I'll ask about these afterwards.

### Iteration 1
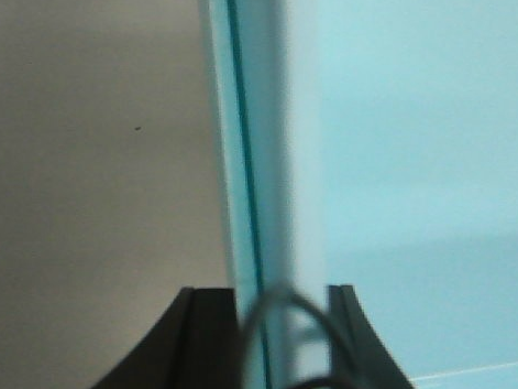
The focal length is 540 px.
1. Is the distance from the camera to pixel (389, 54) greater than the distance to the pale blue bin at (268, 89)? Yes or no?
yes
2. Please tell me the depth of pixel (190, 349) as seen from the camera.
88 mm
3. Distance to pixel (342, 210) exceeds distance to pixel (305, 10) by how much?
139 mm

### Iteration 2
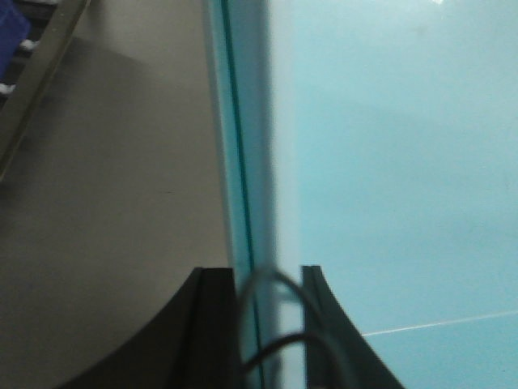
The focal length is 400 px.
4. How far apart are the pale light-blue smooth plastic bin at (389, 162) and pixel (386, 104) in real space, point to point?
27 mm
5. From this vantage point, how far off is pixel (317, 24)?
165 mm
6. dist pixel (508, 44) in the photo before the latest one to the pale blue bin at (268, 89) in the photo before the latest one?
155 mm
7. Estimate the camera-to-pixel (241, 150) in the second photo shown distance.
91 mm
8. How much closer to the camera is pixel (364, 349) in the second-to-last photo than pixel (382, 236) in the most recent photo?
114 mm
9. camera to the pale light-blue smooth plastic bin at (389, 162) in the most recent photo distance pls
190 mm
